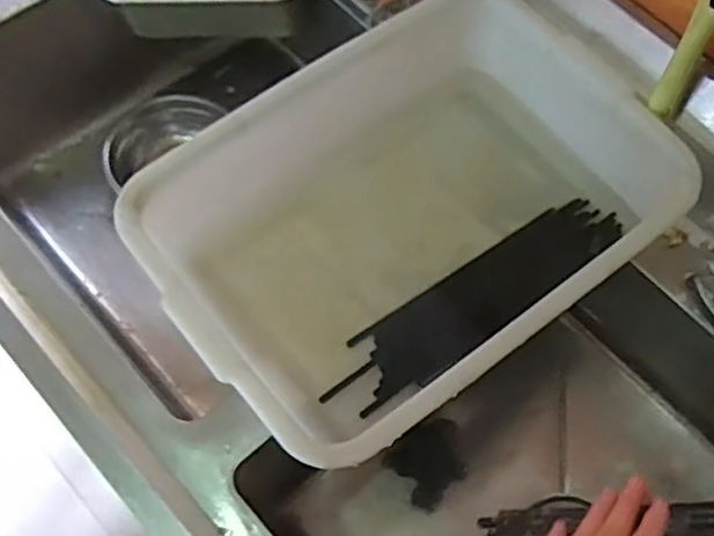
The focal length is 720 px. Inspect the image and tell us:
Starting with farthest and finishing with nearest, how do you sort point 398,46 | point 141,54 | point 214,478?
point 141,54, point 398,46, point 214,478

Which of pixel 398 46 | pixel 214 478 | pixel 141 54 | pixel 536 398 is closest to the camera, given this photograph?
pixel 214 478

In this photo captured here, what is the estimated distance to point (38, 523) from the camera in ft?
4.449

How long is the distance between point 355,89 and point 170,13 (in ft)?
1.064

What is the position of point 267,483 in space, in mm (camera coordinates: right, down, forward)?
(-84, 208, 696)

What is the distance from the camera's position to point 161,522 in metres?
0.596

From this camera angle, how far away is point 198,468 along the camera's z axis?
1.985 ft

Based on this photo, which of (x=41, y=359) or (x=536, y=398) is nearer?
(x=41, y=359)

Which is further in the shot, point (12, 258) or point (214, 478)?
point (12, 258)

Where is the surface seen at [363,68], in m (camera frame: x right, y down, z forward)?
(0.010, -0.174, 0.670)

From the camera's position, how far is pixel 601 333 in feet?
2.596

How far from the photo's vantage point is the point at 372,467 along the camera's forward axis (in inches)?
29.27

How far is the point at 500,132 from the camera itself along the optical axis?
696mm

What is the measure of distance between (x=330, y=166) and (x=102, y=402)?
28.3 cm

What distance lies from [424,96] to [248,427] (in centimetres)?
34.4

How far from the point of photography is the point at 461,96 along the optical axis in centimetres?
70.3

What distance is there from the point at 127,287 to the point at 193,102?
0.800 ft

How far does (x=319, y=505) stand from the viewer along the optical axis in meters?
0.739

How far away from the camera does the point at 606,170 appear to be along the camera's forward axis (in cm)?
66.0

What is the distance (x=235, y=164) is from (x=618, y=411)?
1.559ft

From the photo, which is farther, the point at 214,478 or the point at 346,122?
the point at 346,122

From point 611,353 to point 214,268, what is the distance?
44.0cm

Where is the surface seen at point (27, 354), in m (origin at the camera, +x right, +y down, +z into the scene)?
(-0.275, 0.077, 0.659)
